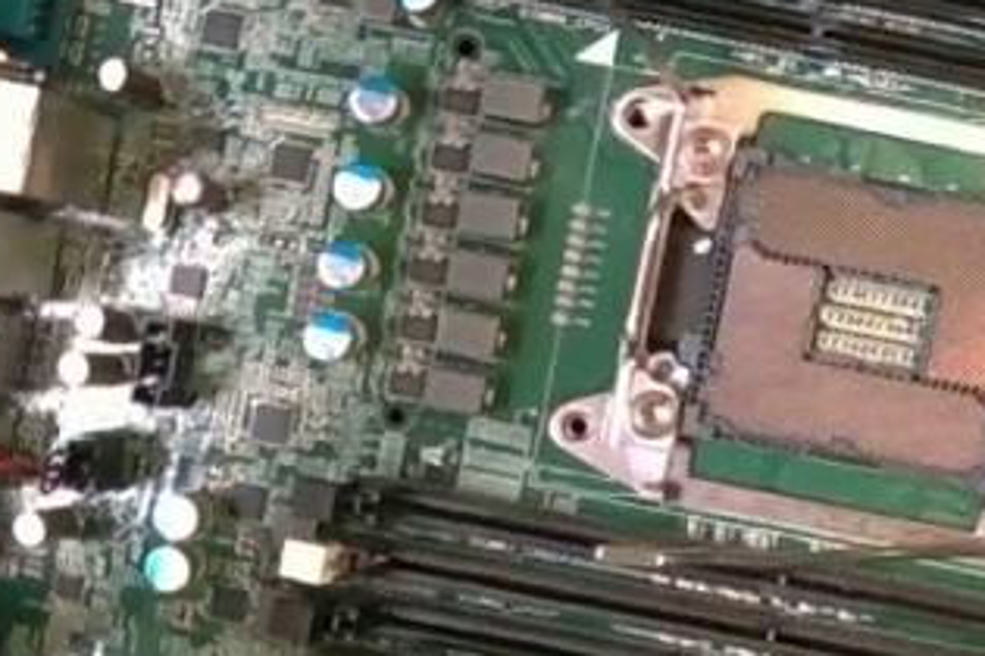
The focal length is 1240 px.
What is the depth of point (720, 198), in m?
0.22
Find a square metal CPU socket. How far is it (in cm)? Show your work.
Position in the image: (880, 310)
Opposite edges: (848, 457), (897, 186)
Span in pixels = sqrt((897 - 848)**2 + (457 - 186)**2) = 275 px
Physical span ~ 4.8 cm
Depth = focal length * physical span / span in pixels = 1240 * 4.8 / 275 = 21.6 cm
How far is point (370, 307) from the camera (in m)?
0.22
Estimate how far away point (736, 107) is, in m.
0.22
